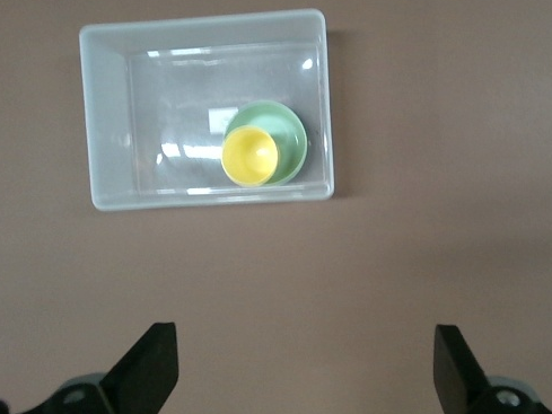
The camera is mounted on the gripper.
find the forward offset of the cup near column 251, row 156 from the fingertips along the approach axis
Answer in millimeters. Roughly 429 mm
Is the cup near column 251, row 156 on the gripper's right or left side? Left
In the gripper's own coordinates, how far up or down is the cup near column 251, row 156 from its approach axis, in millimeters? 65 mm up
